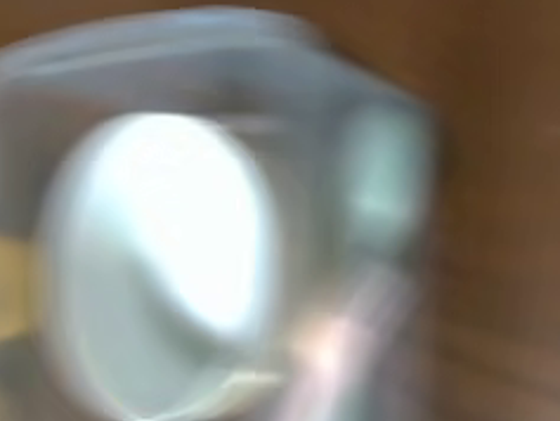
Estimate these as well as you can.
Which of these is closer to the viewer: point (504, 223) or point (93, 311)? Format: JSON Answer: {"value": "point (504, 223)"}
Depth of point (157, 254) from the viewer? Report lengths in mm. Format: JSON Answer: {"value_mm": 338}
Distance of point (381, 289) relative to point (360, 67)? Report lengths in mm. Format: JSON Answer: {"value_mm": 94}
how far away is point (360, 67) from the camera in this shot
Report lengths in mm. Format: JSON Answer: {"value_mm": 323}
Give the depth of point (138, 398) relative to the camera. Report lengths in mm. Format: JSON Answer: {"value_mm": 313}
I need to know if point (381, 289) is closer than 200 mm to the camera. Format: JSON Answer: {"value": false}
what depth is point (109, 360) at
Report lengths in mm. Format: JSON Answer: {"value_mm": 325}
